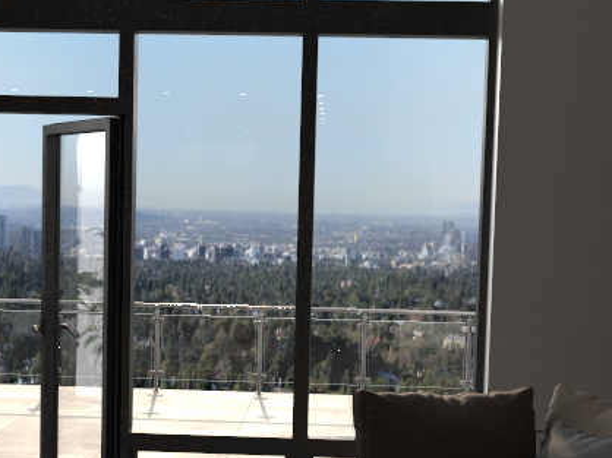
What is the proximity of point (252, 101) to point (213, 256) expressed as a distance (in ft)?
2.49

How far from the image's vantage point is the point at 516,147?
230 inches

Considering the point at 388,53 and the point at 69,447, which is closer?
the point at 388,53

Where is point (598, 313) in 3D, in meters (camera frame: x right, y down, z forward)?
(1.32, 0.39, 5.84)

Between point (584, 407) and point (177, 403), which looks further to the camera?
point (177, 403)

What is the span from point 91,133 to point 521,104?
211 centimetres

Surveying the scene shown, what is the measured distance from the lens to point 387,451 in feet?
15.3

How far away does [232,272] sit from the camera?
614 centimetres

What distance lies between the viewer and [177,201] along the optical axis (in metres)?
6.14

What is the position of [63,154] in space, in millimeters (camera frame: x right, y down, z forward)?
(-1264, -386, 6683)

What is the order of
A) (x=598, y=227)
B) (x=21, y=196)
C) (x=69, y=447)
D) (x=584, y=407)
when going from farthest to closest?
(x=21, y=196) > (x=69, y=447) > (x=598, y=227) > (x=584, y=407)

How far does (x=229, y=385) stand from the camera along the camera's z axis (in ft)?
20.2

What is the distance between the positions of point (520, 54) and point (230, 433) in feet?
7.26

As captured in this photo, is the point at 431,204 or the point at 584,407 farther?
the point at 431,204

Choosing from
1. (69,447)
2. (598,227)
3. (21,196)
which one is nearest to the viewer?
(598,227)

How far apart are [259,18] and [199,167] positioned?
75 centimetres

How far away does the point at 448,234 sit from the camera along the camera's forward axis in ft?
20.1

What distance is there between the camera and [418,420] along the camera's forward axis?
15.4 ft

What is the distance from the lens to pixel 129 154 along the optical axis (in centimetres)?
604

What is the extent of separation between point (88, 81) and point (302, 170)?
1.11m

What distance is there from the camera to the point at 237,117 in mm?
6129

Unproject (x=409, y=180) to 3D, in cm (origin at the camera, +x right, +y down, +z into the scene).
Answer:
(49, -22, 612)

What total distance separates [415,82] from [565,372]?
152 centimetres
